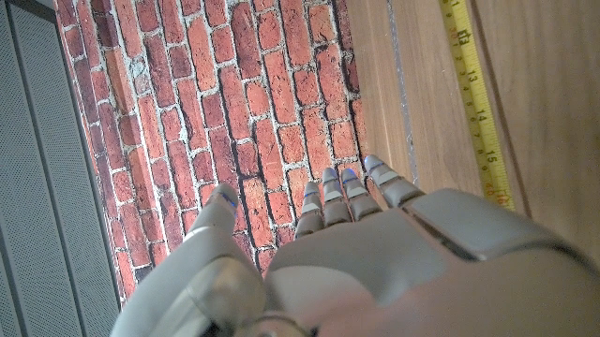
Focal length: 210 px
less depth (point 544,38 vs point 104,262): point 544,38
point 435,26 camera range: 19.0 cm
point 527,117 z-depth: 12.1 cm
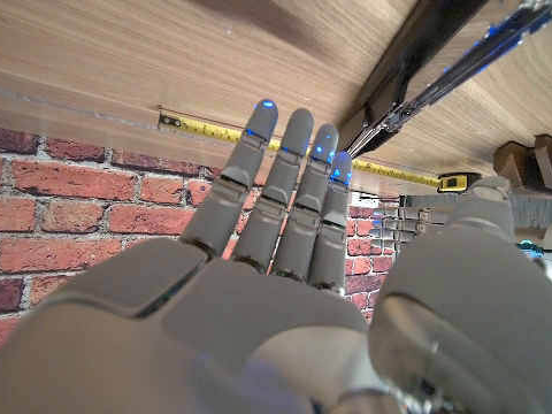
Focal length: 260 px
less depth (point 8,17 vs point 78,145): point 8,17
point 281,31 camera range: 15.9 cm
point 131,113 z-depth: 35.3 cm
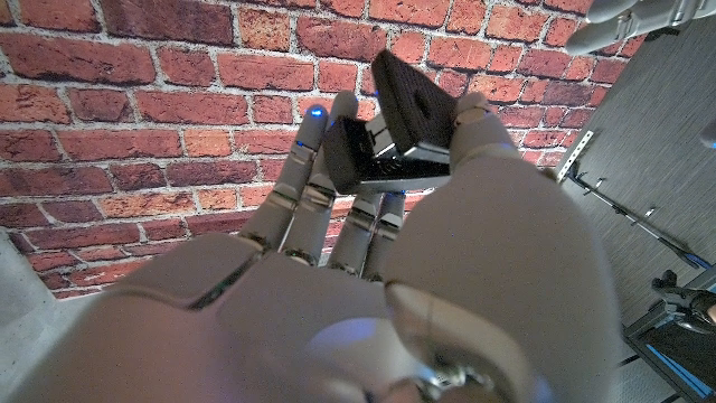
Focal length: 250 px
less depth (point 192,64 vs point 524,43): point 192,64
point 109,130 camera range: 47.1 cm
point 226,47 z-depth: 45.5 cm
